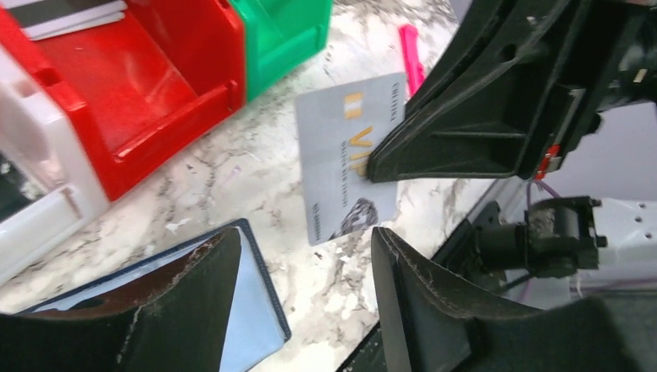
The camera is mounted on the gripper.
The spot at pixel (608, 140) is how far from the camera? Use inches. 24.6 inches.
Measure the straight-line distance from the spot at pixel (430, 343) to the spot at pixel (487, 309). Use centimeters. 1.5 centimeters.
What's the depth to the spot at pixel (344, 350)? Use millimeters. 326 millimeters.
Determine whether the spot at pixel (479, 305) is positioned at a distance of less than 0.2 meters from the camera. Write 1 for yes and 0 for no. 1
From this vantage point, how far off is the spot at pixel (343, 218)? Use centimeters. 19.2 centimeters.
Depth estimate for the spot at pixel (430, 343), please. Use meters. 0.074 meters.
